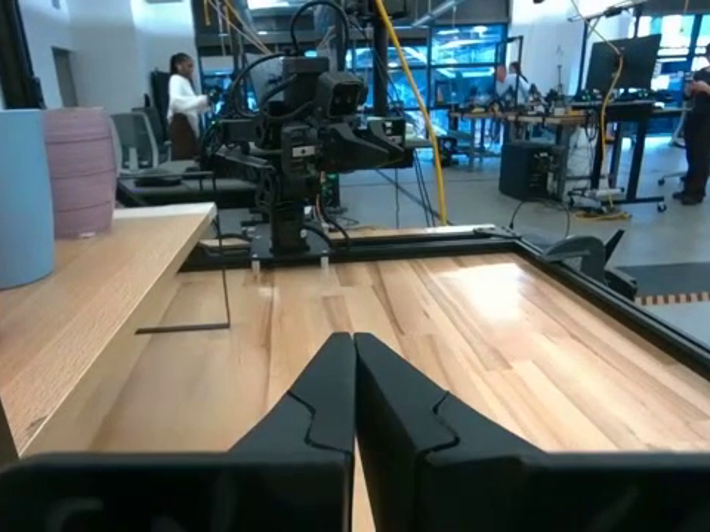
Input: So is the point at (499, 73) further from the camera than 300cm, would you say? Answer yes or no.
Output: Yes.
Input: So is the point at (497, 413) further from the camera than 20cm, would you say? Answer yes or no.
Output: Yes.
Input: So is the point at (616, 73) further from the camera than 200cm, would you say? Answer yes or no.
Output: Yes.
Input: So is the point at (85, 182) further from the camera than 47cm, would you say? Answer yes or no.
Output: No.
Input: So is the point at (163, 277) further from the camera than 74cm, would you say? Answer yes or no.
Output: No.
